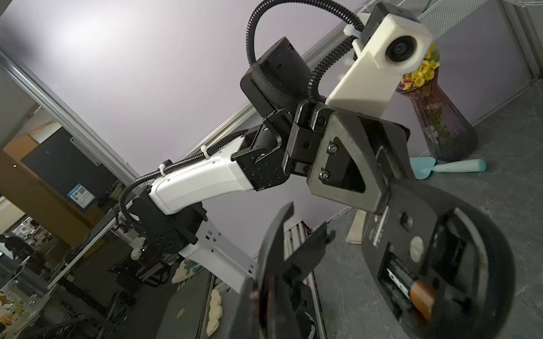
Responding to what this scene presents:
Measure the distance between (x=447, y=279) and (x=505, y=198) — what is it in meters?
0.569

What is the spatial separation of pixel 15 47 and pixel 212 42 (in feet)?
1.572

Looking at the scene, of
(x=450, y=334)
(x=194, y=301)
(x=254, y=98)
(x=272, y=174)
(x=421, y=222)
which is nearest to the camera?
(x=450, y=334)

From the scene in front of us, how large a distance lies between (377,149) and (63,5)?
754 millimetres

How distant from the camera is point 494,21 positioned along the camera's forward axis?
659mm

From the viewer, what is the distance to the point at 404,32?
0.179 meters

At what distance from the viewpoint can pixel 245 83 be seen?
28.2 cm

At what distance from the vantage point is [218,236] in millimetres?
506

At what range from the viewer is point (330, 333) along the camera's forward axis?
23.91 inches

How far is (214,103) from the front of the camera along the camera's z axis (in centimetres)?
70.5

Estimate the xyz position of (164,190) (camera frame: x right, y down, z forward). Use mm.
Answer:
(-154, 26, 398)

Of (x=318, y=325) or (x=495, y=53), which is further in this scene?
(x=495, y=53)

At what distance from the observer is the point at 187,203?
394 mm

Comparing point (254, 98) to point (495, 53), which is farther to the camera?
point (495, 53)

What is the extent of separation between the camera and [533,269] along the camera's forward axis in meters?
0.458

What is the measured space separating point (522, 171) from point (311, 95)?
0.541 m

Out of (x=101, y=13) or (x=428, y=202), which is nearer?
(x=428, y=202)

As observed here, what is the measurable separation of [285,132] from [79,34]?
63.5cm

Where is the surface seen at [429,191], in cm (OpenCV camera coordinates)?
(7.2, 0.9, 13.3)

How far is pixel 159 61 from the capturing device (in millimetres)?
653

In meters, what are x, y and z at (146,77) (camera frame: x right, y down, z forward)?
(-0.315, -0.218, 0.668)

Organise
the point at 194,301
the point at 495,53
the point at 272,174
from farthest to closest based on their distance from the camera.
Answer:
the point at 194,301, the point at 495,53, the point at 272,174

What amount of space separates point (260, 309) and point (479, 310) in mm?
73
